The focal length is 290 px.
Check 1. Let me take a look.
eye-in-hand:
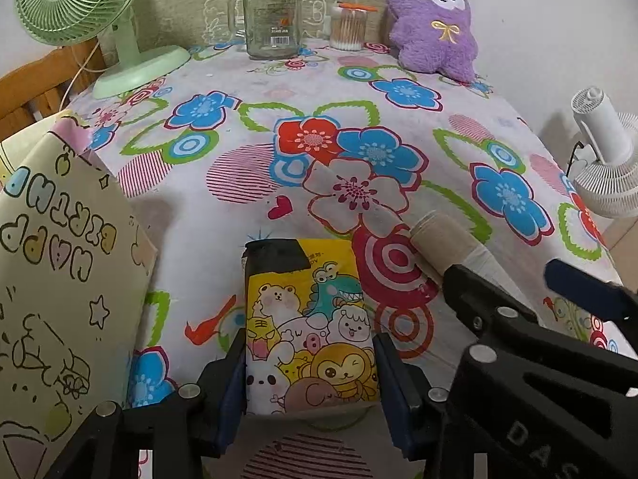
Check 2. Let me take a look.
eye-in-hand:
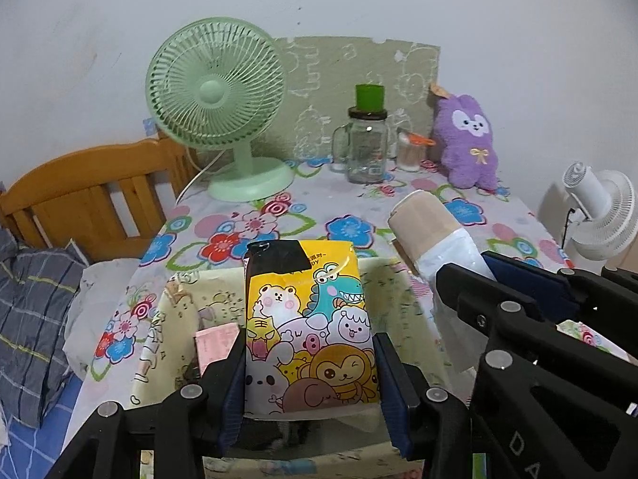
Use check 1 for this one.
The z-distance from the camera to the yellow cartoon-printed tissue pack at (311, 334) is 10 cm.
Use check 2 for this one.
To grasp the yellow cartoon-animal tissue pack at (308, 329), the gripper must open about 5 cm.
